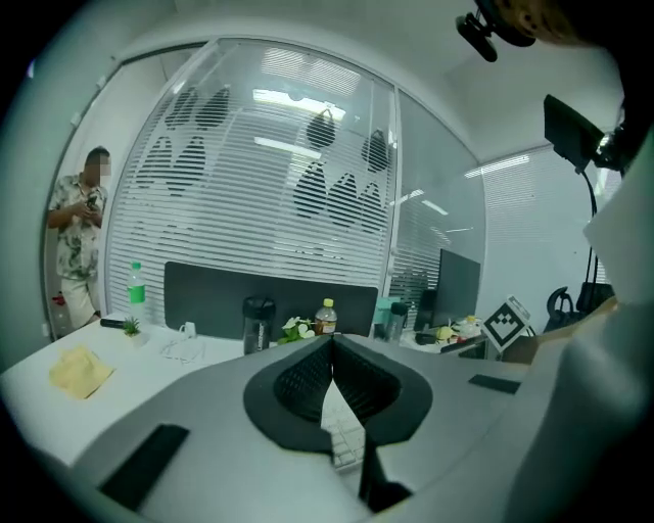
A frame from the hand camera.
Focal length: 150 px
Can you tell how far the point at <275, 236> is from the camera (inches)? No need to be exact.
22
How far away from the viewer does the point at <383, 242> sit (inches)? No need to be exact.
28
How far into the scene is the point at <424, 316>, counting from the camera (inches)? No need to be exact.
29
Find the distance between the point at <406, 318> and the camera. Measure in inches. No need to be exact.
22
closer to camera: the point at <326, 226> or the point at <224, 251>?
point at <224, 251>
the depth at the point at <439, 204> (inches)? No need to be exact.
33
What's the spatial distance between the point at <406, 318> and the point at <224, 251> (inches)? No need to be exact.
29
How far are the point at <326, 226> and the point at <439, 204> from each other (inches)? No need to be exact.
31
